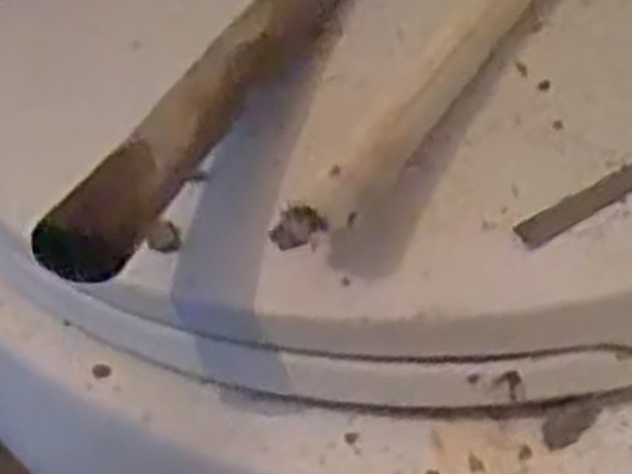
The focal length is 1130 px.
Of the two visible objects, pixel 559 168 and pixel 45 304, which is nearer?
pixel 559 168

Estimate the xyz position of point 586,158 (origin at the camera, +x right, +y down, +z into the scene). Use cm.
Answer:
(10.5, -3.0, 44.1)

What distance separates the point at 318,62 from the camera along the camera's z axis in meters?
0.464

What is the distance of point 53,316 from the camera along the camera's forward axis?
0.493 m

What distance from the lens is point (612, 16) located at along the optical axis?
0.504 m

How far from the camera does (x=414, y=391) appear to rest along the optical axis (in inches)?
16.62

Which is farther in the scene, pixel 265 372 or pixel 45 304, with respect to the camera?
pixel 45 304

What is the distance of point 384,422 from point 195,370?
0.079 meters

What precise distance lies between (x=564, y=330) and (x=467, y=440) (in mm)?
58

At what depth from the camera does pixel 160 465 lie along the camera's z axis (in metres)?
0.464

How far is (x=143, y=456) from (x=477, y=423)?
140 mm

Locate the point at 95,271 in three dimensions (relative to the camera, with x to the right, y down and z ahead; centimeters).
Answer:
(-7.2, 1.1, 36.8)

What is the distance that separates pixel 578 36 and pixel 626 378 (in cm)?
15.8

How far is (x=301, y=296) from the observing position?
0.414 meters

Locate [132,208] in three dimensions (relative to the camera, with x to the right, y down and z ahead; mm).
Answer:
(-63, -10, 386)

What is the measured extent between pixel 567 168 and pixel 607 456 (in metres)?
0.109

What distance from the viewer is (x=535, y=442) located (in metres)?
0.416

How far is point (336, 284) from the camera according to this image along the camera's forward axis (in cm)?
41.0

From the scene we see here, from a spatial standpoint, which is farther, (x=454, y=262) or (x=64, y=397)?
(x=64, y=397)

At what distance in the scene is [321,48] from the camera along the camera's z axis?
0.467 meters
